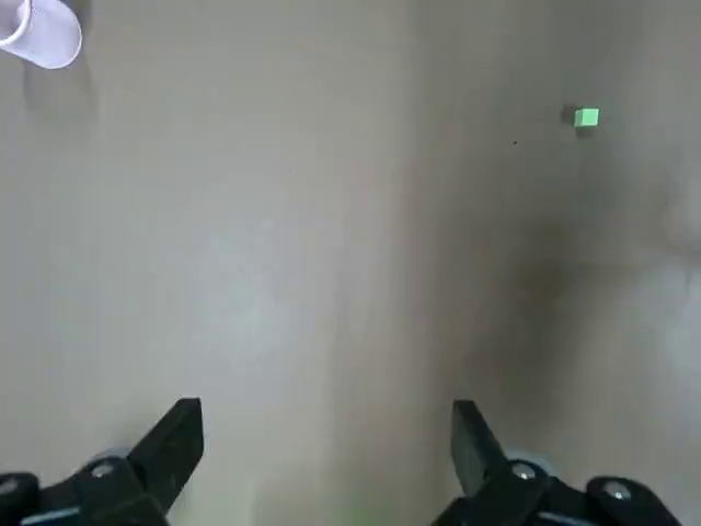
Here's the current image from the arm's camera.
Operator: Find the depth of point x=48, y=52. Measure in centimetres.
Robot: 52.5 cm
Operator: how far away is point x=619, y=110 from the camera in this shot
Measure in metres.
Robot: 0.558 m
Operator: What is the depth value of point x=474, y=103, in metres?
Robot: 0.558 m
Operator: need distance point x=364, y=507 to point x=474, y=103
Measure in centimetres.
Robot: 62.5 cm
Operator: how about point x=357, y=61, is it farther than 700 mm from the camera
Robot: no
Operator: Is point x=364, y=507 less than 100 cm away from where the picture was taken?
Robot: yes
